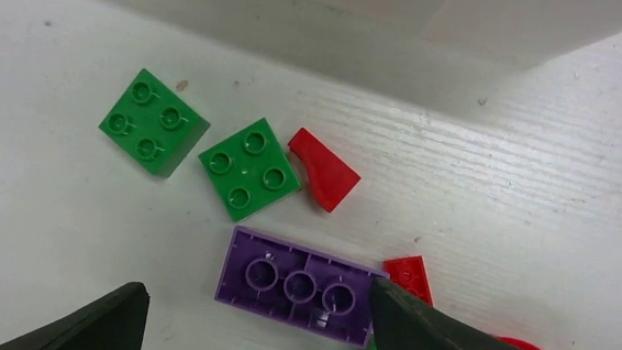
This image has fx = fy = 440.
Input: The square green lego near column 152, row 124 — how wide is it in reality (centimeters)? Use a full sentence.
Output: The width of the square green lego near column 152, row 124 is 3.4 cm.
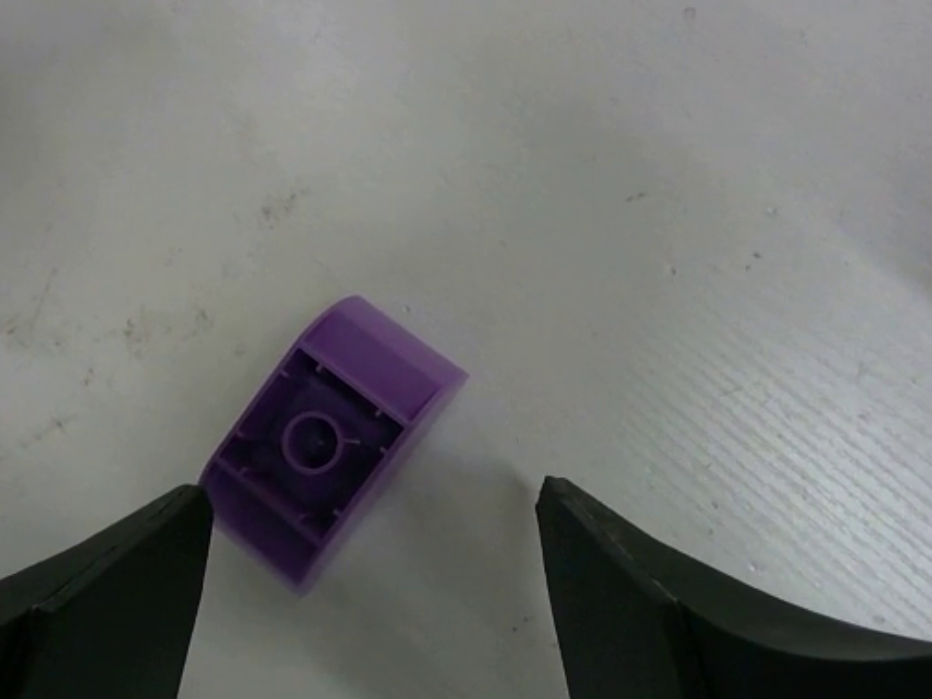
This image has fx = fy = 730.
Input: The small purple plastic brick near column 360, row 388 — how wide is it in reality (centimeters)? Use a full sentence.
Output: The width of the small purple plastic brick near column 360, row 388 is 3.3 cm.
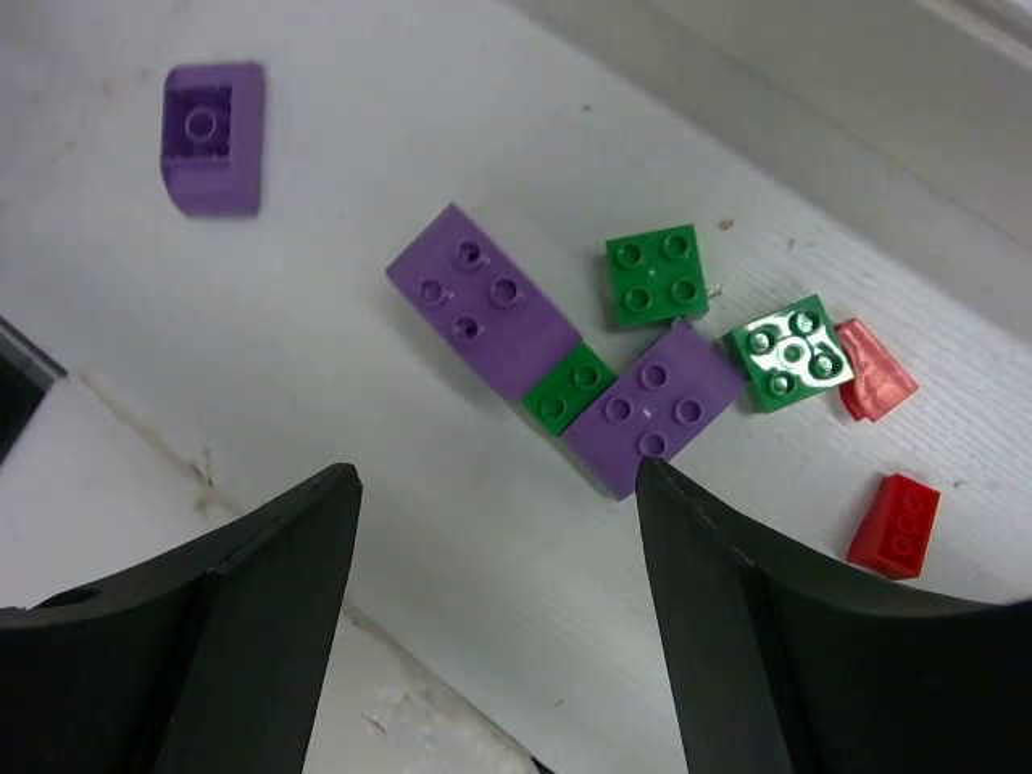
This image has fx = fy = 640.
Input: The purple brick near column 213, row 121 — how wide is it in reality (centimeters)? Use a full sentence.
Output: The width of the purple brick near column 213, row 121 is 3.7 cm.
